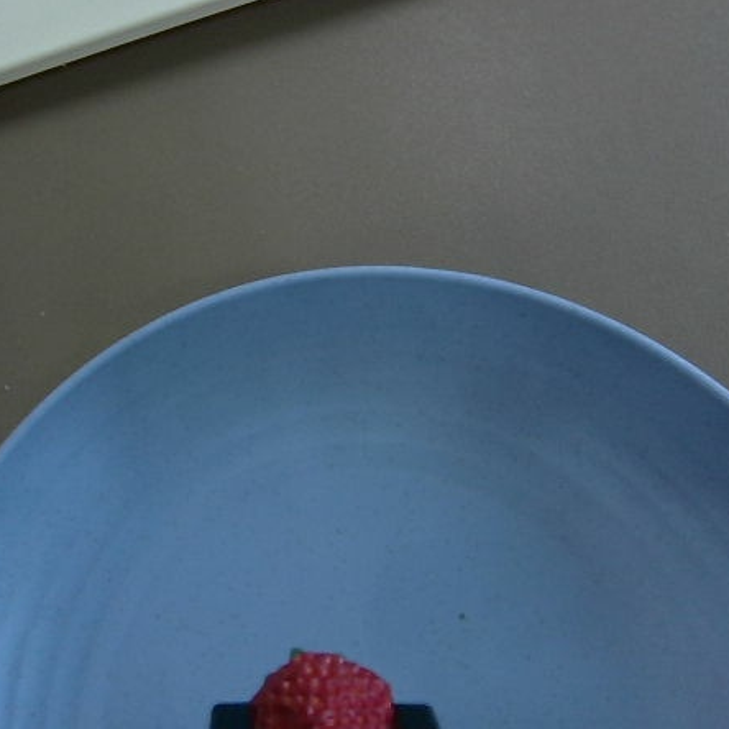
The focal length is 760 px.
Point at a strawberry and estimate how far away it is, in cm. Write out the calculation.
Location: (317, 692)
Opposite edges: (260, 689), (389, 689)
Apparent span = 389 - 260 = 129 px
Actual span ~ 2.1 cm
Distance from the camera = focal length * actual span / apparent span = 760 * 2.1 / 129 = 12.4 cm
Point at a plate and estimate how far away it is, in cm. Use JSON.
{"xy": [445, 478], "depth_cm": 19.1}
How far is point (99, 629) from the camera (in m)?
0.192
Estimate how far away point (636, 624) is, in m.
0.174
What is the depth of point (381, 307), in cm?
18.5
